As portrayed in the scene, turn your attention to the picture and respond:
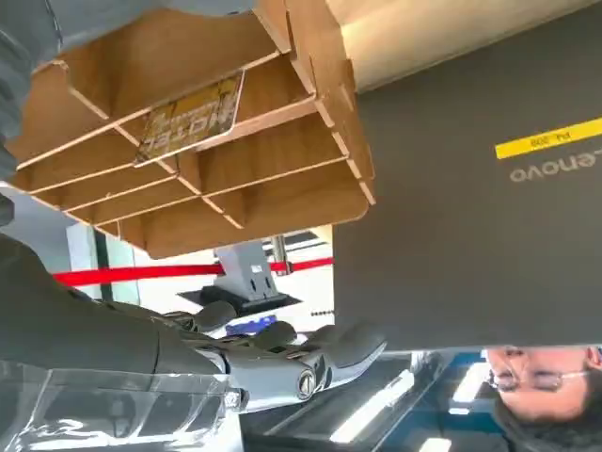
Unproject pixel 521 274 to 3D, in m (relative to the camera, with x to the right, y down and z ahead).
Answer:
(0.149, 0.033, 0.279)

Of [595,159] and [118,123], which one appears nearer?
[118,123]

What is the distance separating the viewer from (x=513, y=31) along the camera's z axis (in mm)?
343

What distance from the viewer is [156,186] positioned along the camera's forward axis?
279mm

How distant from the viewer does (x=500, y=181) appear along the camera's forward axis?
0.308 metres

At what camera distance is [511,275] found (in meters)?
0.281

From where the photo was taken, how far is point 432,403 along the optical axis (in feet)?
13.561

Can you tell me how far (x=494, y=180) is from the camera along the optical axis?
0.311 m

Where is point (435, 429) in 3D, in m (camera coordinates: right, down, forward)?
(1.344, 2.052, 4.096)

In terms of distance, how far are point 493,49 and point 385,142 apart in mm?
118

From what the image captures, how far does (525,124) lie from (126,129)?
11.17 inches

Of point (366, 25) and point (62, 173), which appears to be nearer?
point (62, 173)

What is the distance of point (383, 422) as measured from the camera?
154.46 inches

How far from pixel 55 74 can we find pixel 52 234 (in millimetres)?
4028

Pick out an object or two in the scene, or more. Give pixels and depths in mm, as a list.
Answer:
- yellowish printed card [192, 117]: 179 mm
- rack [262, 193]: 310 mm

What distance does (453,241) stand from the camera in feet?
1.017

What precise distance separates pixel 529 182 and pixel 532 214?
1.00 inches

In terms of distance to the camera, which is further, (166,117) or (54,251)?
(54,251)
